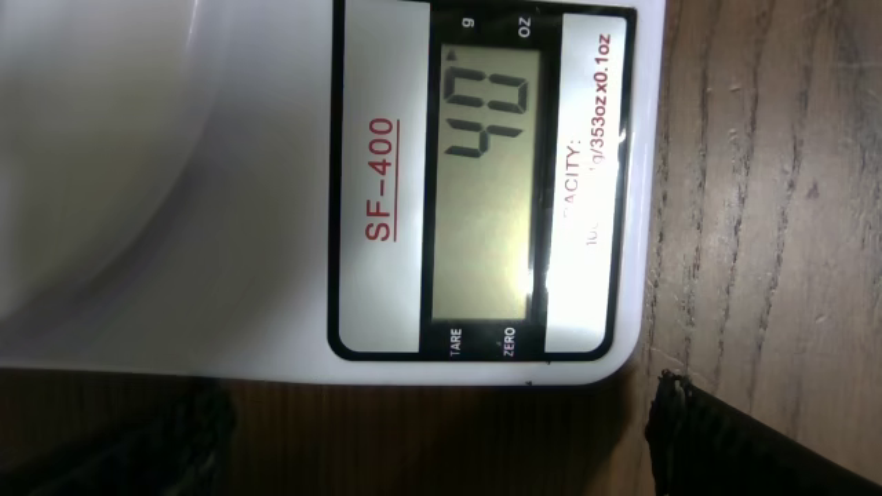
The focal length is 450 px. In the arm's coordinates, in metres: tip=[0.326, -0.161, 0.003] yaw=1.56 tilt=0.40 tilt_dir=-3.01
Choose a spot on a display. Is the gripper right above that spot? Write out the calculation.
Display: at (483, 277)
Going straight down, the gripper lands at: (441, 390)
Offset right in the image ≈ 0.009 m
Offset up in the image ≈ 0.028 m
Image right, in the arm's axes = (cos(yaw), sin(yaw)) = (cos(1.56), sin(1.56)) = (0.011, 1.000)
Image up, in the arm's axes = (-sin(yaw), cos(yaw)) = (-1.000, 0.011)
Move = offset right × image right + offset up × image up = 0.009 × (0.011, 1.000) + 0.028 × (-1.000, 0.011) = (-0.028, 0.009) m
Goal = tip + move = (0.326, -0.161) + (-0.028, 0.009) = (0.298, -0.152) m
Distance to move = √((-0.028)² + 0.009²) = 0.029 m
Lined up (within 0.02 m)? 0.029 ≥ 0.02, so no
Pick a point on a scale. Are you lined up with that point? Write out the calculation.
Scale: at (436, 266)
Going straight down, the gripper lands at: (441, 390)
Offset right in the image ≈ 0.000 m
Offset up in the image ≈ 0.031 m
Image right, in the arm's axes = (cos(yaw), sin(yaw)) = (cos(1.56), sin(1.56)) = (0.011, 1.000)
Image up, in the arm's axes = (-sin(yaw), cos(yaw)) = (-1.000, 0.011)
Move = offset right × image right + offset up × image up = 0.000 × (0.011, 1.000) + 0.031 × (-1.000, 0.011) = (-0.031, 0.000) m
Goal = tip + move = (0.326, -0.161) + (-0.031, 0.000) = (0.295, -0.161) m
Distance to move = √((-0.031)² + 0.000²) = 0.031 m
Lined up (within 0.02 m)? 0.031 ≥ 0.02, so no
